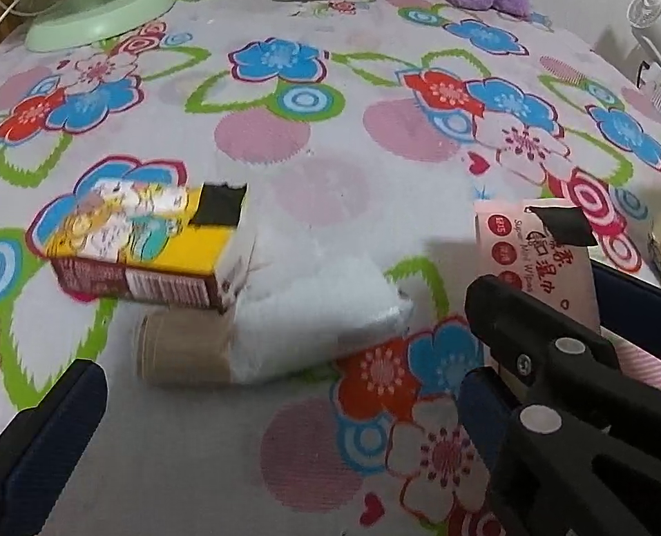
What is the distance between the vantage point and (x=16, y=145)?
216 mm

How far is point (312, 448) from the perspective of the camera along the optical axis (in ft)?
0.425

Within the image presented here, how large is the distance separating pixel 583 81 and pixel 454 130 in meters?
0.209

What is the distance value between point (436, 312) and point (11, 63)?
1.451 ft

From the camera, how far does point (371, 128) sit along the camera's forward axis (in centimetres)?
23.7

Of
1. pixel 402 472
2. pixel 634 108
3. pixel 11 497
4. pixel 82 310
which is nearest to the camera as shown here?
pixel 11 497

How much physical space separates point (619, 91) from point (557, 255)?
1.124 ft

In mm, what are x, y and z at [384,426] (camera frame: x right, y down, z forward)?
(19, 53, 136)

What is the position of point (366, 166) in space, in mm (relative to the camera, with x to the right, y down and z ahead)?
(19, -52, 216)

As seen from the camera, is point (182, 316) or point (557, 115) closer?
point (182, 316)

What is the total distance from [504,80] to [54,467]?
14.13 inches

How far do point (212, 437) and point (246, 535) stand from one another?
1.39 inches

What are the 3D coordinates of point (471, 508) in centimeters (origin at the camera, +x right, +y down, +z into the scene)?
(4.8, 7.9, 11.9)

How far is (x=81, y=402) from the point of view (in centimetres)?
8.9

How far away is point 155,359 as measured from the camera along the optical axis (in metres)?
0.130

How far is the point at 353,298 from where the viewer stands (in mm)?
140

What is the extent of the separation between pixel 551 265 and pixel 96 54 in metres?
0.376

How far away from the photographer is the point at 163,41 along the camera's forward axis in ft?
1.024

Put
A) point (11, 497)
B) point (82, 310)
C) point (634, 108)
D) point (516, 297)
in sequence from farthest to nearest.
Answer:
point (634, 108) > point (82, 310) > point (516, 297) > point (11, 497)

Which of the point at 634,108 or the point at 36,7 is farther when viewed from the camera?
the point at 36,7

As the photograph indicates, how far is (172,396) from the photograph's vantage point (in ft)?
0.444

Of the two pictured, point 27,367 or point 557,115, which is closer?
point 27,367

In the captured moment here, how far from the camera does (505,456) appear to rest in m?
0.059
